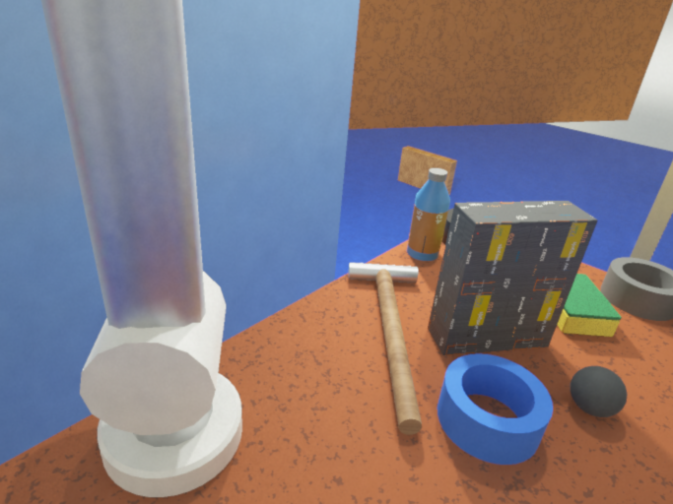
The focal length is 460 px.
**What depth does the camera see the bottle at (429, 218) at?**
79.1 cm

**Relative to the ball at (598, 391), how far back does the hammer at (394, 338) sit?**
8.0 cm

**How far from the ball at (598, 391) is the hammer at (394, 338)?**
23.2 cm

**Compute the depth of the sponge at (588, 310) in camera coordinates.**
67.6 cm

